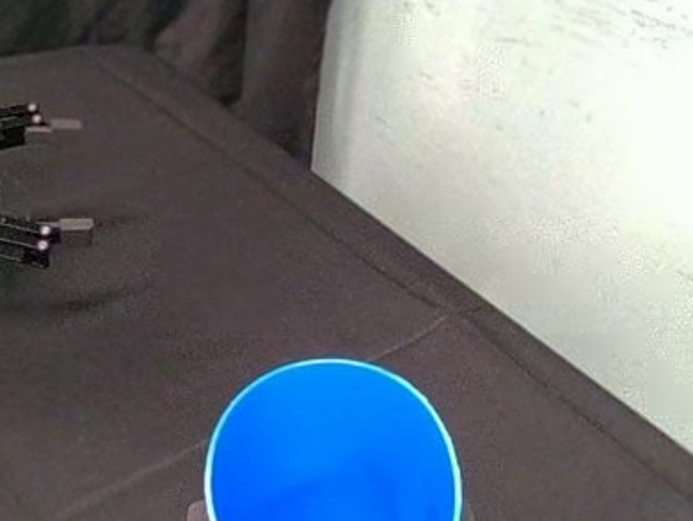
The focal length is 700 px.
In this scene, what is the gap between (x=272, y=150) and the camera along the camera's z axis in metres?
0.685

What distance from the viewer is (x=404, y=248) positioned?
57.8cm

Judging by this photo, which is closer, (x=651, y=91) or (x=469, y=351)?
(x=469, y=351)

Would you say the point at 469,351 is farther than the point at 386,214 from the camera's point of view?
No

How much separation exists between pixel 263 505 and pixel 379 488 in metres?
0.032

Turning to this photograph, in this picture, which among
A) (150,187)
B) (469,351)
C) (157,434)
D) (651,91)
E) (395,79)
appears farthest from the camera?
(395,79)

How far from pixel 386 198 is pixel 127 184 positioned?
1.606ft

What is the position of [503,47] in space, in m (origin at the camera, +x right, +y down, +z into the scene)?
(0.169, -0.231, 0.795)

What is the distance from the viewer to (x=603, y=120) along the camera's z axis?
0.725 metres

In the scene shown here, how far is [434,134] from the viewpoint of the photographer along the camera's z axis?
913 millimetres

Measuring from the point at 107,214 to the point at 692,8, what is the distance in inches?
20.54

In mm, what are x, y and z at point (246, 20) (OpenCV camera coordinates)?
(-131, -308, 916)

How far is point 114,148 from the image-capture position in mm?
646

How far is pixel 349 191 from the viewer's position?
3.576ft

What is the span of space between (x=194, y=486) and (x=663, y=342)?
0.544 metres

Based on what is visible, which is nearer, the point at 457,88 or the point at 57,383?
the point at 57,383

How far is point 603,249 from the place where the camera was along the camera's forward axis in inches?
29.94

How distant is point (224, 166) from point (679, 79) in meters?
0.412

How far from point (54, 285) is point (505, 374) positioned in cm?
31.6

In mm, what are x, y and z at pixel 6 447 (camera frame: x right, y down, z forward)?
(-187, 102, 363)

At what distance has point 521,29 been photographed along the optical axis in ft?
2.530

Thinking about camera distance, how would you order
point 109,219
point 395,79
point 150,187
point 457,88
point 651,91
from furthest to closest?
point 395,79 > point 457,88 > point 651,91 > point 150,187 > point 109,219

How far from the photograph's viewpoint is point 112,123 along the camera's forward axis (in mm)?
685
